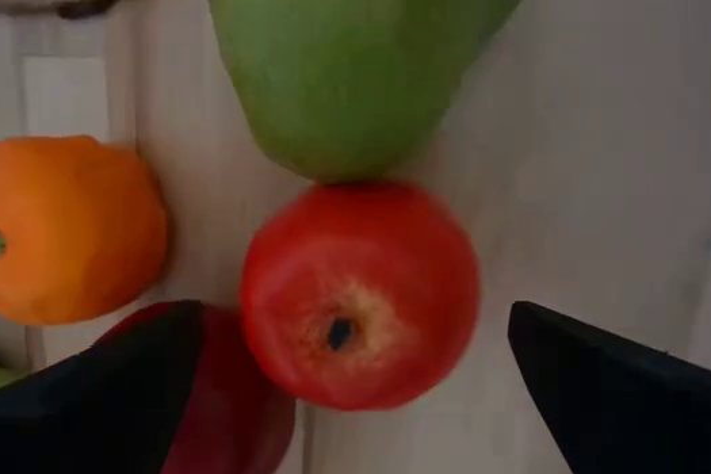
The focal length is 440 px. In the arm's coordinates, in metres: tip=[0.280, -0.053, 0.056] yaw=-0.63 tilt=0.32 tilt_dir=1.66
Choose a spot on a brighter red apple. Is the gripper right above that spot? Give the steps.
Brighter red apple: at (360, 290)
Where the gripper would land: (363, 323)
Gap right in the image ≈ -0.001 m
Gap up in the image ≈ 0.009 m
Image right, in the arm's axes = (cos(yaw), sin(yaw)) = (cos(-0.63), sin(-0.63)) = (0.808, -0.589)
Image up, in the arm's axes = (-sin(yaw), cos(yaw)) = (0.589, 0.808)
Move = gap right × image right + gap up × image up = -0.001 × (0.808, -0.589) + 0.009 × (0.589, 0.808) = (0.004, 0.008) m
Target = tip + move = (0.280, -0.053) + (0.004, 0.008) = (0.284, -0.045) m
Distance to move = √(0.004² + 0.008²) = 0.009 m
Lined up (within 0.02 m)? 0.009 < 0.02, so yes
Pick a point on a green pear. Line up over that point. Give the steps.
Green pear: at (347, 81)
Where the gripper would land: (363, 323)
Gap right in the image ≈ -0.003 m
Gap up in the image ≈ 0.056 m
Image right, in the arm's axes = (cos(yaw), sin(yaw)) = (cos(-0.63), sin(-0.63)) = (0.808, -0.589)
Image up, in the arm's axes = (-sin(yaw), cos(yaw)) = (0.589, 0.808)
Move = gap right × image right + gap up × image up = -0.003 × (0.808, -0.589) + 0.056 × (0.589, 0.808) = (0.031, 0.047) m
Target = tip + move = (0.280, -0.053) + (0.031, 0.047) = (0.311, -0.006) m
Distance to move = √(0.031² + 0.047²) = 0.056 m
Lined up before the move (within 0.02 m)? 0.056 ≥ 0.02, so no
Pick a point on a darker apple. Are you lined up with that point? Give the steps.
Darker apple: at (232, 408)
Where the gripper would land: (363, 323)
Gap right in the image ≈ -0.041 m
Gap up in the image ≈ -0.031 m
Image right, in the arm's axes = (cos(yaw), sin(yaw)) = (cos(-0.63), sin(-0.63)) = (0.808, -0.589)
Image up, in the arm's axes = (-sin(yaw), cos(yaw)) = (0.589, 0.808)
Move = gap right × image right + gap up × image up = -0.041 × (0.808, -0.589) + (-0.031) × (0.589, 0.808) = (-0.051, -0.001) m
Target = tip + move = (0.280, -0.053) + (-0.051, -0.001) = (0.229, -0.054) m
Distance to move = √((-0.051)² + (-0.001)²) = 0.051 m
Lined up (within 0.02 m)? 0.051 ≥ 0.02, so no
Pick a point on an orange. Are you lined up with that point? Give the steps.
Orange: at (56, 230)
Where the gripper would land: (363, 323)
Gap right in the image ≈ -0.097 m
Gap up in the image ≈ 0.022 m
Image right, in the arm's axes = (cos(yaw), sin(yaw)) = (cos(-0.63), sin(-0.63)) = (0.808, -0.589)
Image up, in the arm's axes = (-sin(yaw), cos(yaw)) = (0.589, 0.808)
Move = gap right × image right + gap up × image up = -0.097 × (0.808, -0.589) + 0.022 × (0.589, 0.808) = (-0.065, 0.075) m
Target = tip + move = (0.280, -0.053) + (-0.065, 0.075) = (0.215, 0.022) m
Distance to move = √((-0.065)² + 0.075²) = 0.099 m
Lined up (within 0.02 m)? 0.099 ≥ 0.02, so no
